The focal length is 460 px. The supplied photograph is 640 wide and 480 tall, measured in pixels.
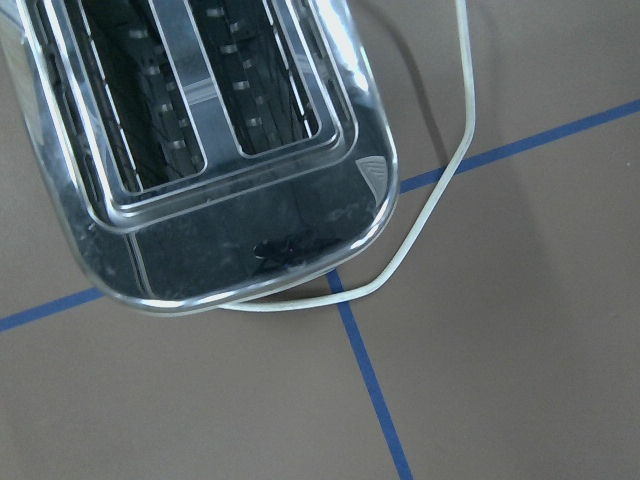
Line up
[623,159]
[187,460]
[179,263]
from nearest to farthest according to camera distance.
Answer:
1. [179,263]
2. [187,460]
3. [623,159]

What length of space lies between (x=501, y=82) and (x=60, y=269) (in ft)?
1.343

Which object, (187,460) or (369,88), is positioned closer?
(369,88)

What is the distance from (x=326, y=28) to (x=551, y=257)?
0.937ft

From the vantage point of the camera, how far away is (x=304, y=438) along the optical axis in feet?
1.231

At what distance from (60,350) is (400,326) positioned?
0.280 m

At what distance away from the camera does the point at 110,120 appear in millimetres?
221

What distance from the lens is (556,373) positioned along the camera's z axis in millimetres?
384

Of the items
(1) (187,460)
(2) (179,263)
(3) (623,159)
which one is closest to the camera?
(2) (179,263)

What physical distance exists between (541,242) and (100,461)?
15.94 inches

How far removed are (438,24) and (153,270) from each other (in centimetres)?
34.4

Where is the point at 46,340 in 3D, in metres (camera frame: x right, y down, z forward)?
(-0.224, 0.081, 0.379)

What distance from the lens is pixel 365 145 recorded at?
0.684 ft

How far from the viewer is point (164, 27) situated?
0.212 m

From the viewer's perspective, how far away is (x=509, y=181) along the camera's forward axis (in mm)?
399

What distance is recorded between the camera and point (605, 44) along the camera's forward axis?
412mm

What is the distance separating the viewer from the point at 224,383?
37.8cm

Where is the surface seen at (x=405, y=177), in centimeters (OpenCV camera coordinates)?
(7.3, -5.5, 39.7)

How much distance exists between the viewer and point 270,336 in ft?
1.256

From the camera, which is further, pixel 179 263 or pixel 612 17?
pixel 612 17

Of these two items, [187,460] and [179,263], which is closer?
[179,263]

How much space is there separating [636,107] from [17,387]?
57.6 centimetres

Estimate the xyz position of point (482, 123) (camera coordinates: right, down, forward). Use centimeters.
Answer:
(14.1, -10.3, 40.3)
